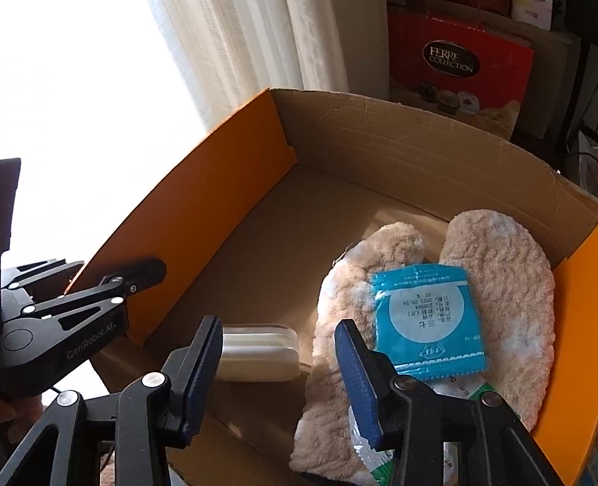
Taking depth into account, what's the distance between the teal packet at (425, 319) and the white lidded container at (260, 350)? (Unit: cm)

Roughly 9.7 cm.

How far from the camera would you say the red gift box at (456, 61) is? (Unit: cm)

Roughly 45.2 cm.

Distance between the white curtain at (246, 7) and point (297, 155) please
(Unit: cm)

Roughly 21.4 cm.

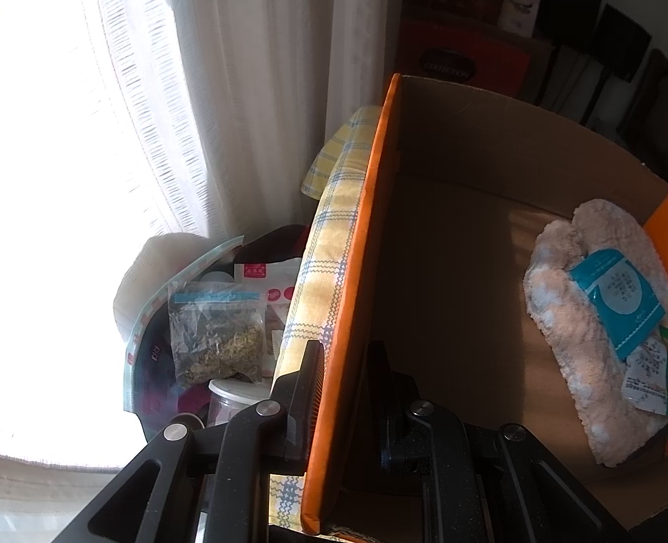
Taking depth into account, what's the distance between the box at (471, 163) and point (486, 166)? (Unit: cm)

Roughly 1.3 cm.

How far from the camera would you say the curtain at (249, 79) is? (Unit: cm)

Roughly 26.4 cm.

Distance between the curtain at (249, 79) and point (569, 440) please
(Unit: cm)

Roughly 41.3 cm.

